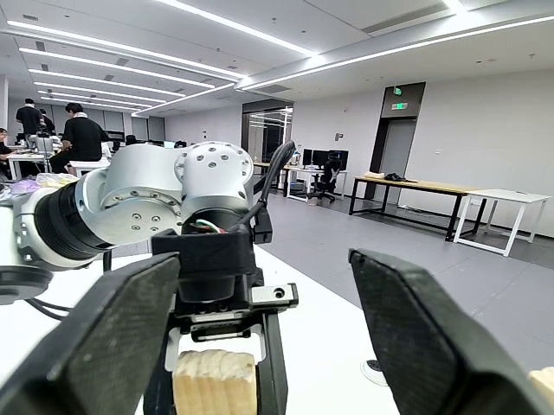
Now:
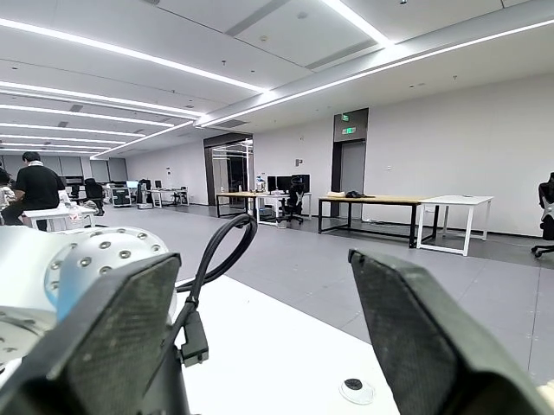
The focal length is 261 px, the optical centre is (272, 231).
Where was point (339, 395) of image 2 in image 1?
[361, 373]
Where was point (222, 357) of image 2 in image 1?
hidden
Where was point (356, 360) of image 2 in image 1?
hidden
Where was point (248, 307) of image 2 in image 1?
[275, 277]
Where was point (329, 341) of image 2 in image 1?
[354, 321]
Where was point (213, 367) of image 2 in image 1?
hidden
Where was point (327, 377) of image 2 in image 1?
[350, 355]
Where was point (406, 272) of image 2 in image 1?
on the gripper
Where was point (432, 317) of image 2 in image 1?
on the gripper
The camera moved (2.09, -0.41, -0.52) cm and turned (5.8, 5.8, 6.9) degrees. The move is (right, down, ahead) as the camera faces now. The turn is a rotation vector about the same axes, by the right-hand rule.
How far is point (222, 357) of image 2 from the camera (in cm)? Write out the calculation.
Same point in image 1: hidden, so can't triangulate
Depth ≈ 48.0 cm
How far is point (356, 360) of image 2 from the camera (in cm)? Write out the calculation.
Same point in image 1: hidden, so can't triangulate
Depth ≈ 45.1 cm
